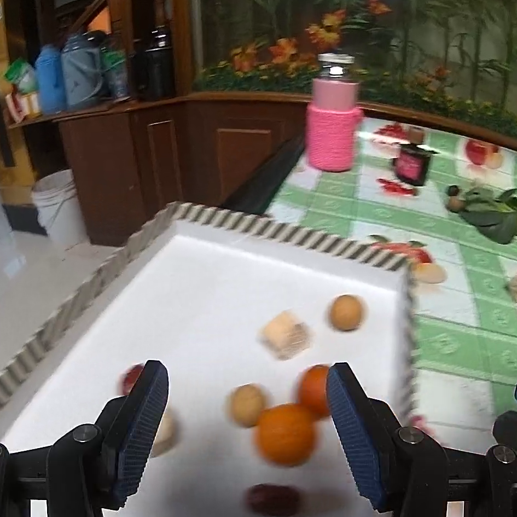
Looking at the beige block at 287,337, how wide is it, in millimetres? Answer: Something like 28 millimetres.
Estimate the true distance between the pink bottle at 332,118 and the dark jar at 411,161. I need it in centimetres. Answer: I'd say 14.0 centimetres.
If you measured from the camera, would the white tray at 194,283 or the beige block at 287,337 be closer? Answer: The beige block is nearer.
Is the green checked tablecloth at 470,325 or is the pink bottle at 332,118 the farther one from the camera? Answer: I'd go with the pink bottle.
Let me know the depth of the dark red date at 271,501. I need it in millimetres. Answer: 138 millimetres, roughly.
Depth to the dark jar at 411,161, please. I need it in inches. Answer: It's 17.8 inches away.
